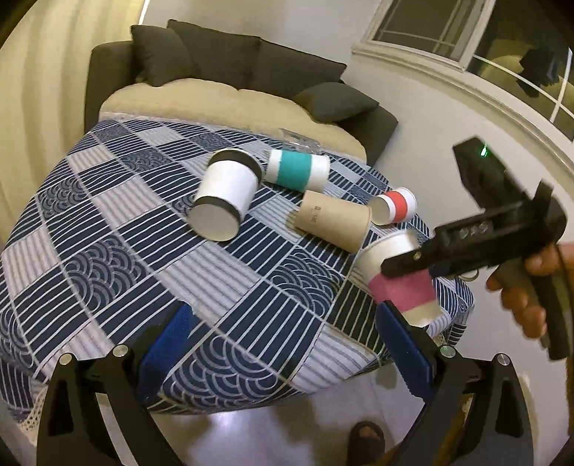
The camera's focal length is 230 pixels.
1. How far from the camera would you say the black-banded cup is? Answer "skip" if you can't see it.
8.4 inches
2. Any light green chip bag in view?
no
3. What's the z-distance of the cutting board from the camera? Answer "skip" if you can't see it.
skip
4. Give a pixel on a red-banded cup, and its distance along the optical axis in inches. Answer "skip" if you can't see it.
(395, 205), 14.9 inches
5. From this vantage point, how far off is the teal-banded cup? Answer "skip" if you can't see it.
13.1 inches
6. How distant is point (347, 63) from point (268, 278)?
64.1 inches
